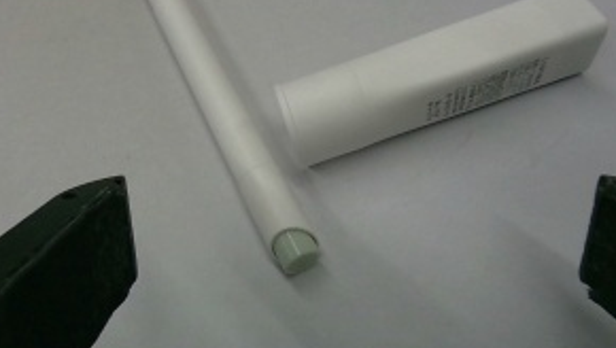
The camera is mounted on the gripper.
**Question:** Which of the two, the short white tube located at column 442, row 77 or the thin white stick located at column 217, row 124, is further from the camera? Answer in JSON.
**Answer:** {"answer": "thin white stick"}

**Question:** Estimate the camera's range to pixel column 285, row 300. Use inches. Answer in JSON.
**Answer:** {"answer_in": 4.7}

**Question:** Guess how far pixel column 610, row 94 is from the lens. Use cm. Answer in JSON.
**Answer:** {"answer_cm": 12.8}

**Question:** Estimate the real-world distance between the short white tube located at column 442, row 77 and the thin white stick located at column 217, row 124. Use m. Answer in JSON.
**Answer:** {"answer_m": 0.067}

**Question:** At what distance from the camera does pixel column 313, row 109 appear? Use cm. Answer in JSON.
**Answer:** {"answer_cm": 12.0}

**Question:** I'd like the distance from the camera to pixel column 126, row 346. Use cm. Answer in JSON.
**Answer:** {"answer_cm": 12.1}

